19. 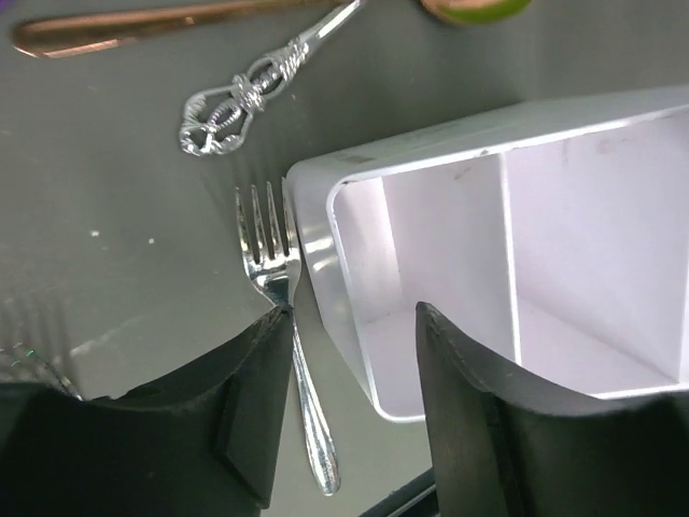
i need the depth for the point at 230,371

8.7 cm

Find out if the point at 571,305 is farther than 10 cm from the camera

Yes

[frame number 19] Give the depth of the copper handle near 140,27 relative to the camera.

15.5 cm

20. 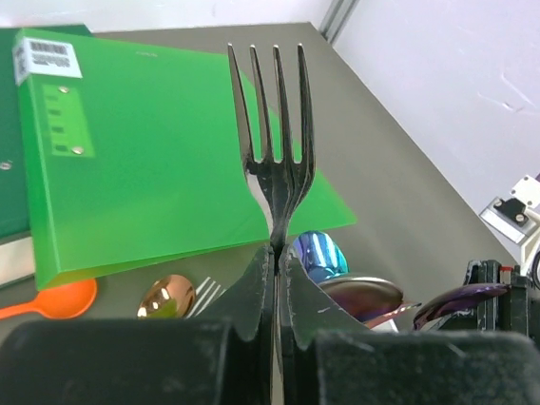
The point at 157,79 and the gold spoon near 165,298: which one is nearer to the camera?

The gold spoon near 165,298

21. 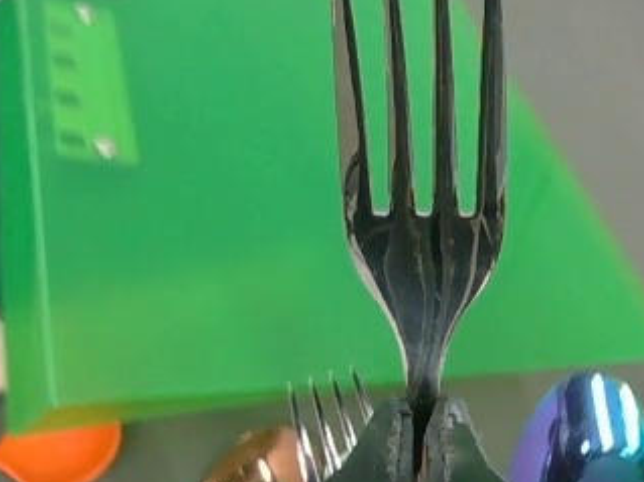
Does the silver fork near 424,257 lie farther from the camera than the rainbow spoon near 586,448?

No

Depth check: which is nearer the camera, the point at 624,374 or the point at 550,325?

The point at 550,325

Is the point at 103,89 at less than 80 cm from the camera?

Yes

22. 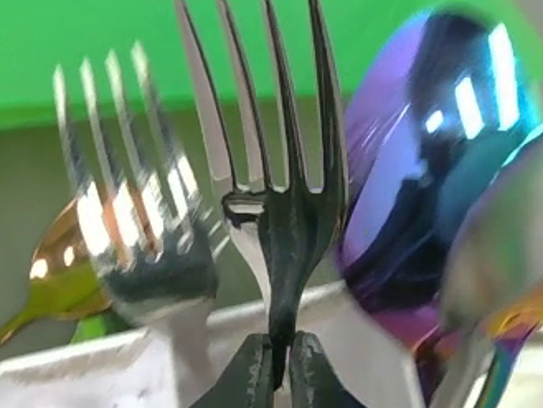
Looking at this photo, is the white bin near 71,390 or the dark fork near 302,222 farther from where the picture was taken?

The white bin

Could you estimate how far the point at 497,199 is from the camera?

10.5 cm

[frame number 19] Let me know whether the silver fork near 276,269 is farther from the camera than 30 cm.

No

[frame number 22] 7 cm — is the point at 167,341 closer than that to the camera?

No

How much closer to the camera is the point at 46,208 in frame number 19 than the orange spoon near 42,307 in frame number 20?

12.1 cm

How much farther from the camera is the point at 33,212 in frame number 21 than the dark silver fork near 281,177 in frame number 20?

13.8 cm

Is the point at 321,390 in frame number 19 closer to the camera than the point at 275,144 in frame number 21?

Yes

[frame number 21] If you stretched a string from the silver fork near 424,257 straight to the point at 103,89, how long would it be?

23.0 cm

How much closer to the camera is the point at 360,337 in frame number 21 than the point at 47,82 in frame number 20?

6.0 cm

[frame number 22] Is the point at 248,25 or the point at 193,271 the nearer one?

The point at 193,271

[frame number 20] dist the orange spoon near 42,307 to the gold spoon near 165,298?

9.2 cm

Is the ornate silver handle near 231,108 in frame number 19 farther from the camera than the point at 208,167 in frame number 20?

No

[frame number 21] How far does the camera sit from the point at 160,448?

32.5 cm

